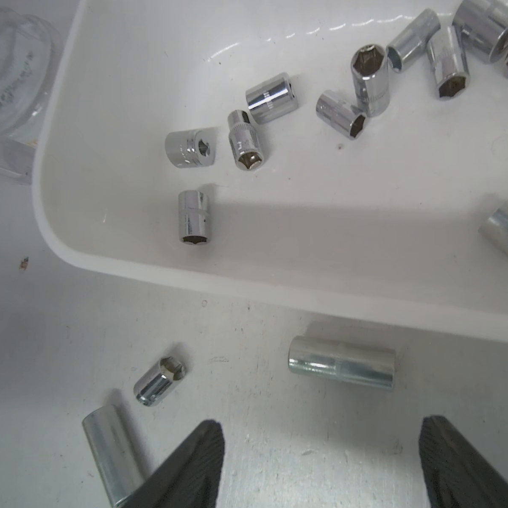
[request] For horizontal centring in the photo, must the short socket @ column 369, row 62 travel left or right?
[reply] Left.
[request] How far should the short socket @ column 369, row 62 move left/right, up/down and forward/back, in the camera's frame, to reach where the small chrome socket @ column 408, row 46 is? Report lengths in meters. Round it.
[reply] 0.02 m right / 0.01 m up / 0.01 m forward.
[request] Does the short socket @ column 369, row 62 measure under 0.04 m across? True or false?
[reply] True.
